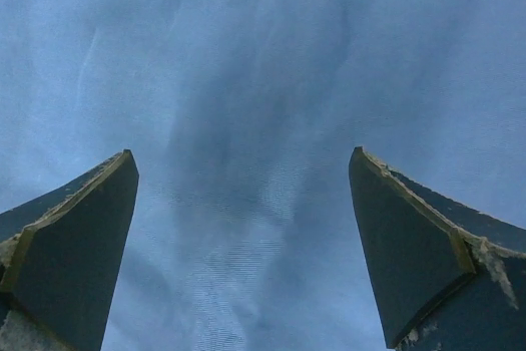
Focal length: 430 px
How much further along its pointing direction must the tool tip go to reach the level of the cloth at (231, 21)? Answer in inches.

2.3 inches forward.

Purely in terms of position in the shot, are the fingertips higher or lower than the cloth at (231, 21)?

Lower.

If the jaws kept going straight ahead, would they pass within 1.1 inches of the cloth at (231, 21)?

Yes.

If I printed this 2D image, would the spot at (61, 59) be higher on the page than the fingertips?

Yes.

